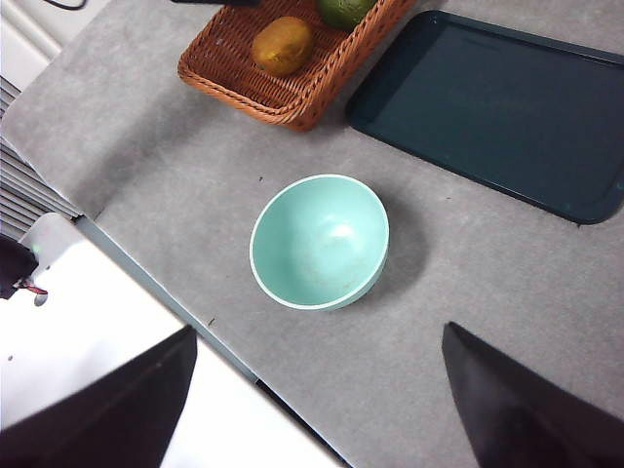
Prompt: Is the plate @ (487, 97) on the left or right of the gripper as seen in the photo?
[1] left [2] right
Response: 2

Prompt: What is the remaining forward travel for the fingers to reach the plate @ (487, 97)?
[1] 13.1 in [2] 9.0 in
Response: 1

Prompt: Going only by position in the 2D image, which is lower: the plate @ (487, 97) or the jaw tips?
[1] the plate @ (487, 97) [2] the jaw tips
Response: 2

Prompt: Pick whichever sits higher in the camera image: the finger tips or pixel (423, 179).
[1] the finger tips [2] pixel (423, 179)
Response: 2

